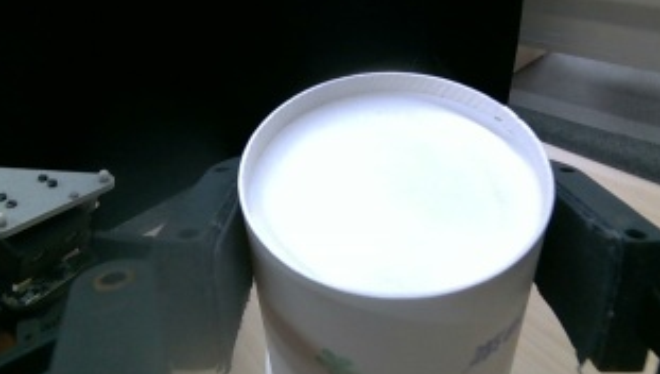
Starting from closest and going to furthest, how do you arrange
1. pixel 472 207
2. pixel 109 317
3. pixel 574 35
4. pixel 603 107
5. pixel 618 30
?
1. pixel 109 317
2. pixel 472 207
3. pixel 618 30
4. pixel 574 35
5. pixel 603 107

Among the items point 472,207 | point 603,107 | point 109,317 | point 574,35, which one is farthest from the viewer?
point 603,107

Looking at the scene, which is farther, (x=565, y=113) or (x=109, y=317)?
(x=565, y=113)

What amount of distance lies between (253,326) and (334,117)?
0.363m

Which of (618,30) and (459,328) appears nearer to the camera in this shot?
(459,328)

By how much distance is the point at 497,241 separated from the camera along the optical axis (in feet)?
0.229

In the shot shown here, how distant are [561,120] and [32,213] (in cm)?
194.7

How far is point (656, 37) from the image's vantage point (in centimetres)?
139.6

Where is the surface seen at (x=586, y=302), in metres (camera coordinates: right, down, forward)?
(0.042, 0.019, 0.075)

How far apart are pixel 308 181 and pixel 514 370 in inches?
12.76

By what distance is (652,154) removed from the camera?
61.01 inches

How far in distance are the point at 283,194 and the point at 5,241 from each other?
8.51 inches

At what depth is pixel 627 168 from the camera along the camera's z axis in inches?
60.04

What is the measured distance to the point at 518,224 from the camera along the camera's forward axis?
0.072 metres

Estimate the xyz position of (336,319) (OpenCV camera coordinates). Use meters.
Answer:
(0.001, 0.019, 0.066)

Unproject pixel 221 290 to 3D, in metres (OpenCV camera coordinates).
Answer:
(-0.016, 0.015, 0.071)

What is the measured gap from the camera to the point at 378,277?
0.219 ft

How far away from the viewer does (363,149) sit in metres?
0.081

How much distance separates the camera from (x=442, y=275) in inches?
2.61

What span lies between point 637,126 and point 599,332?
1.922 m

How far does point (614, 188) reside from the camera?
0.467 metres

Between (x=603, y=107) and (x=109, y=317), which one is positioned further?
(x=603, y=107)
